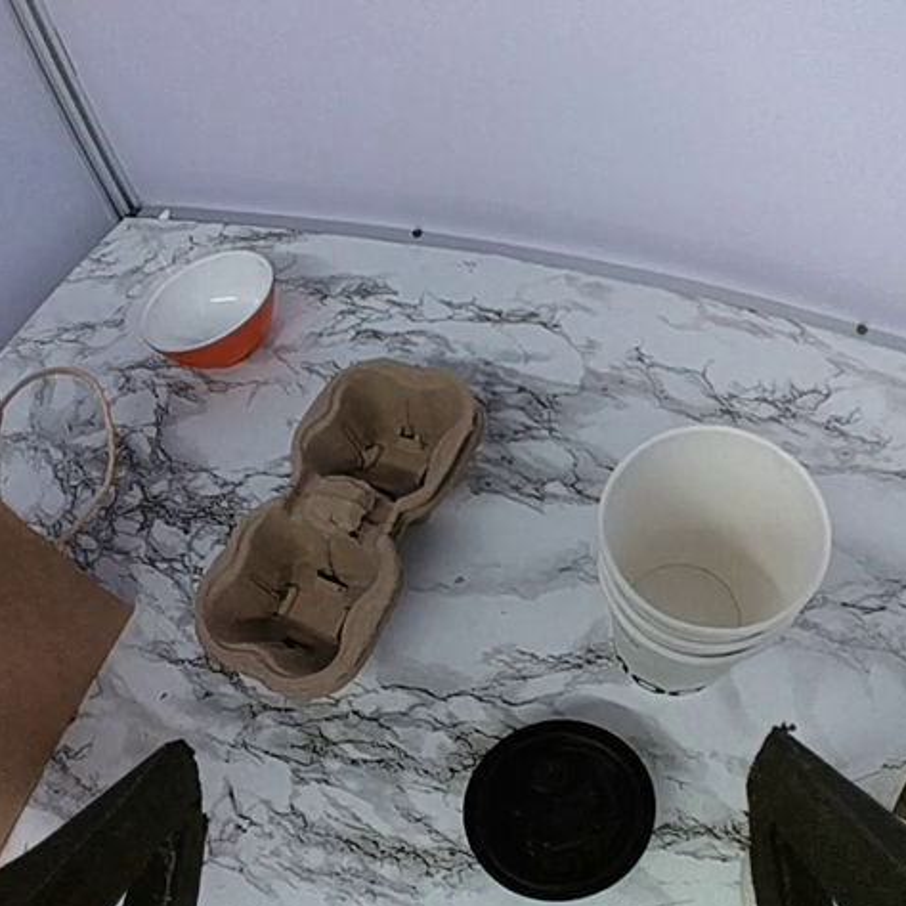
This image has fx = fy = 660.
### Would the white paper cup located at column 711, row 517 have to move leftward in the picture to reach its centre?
yes

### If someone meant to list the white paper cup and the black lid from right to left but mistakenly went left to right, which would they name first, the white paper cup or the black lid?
the black lid

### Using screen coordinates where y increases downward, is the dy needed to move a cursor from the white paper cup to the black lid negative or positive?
positive

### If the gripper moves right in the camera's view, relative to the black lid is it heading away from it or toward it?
toward it

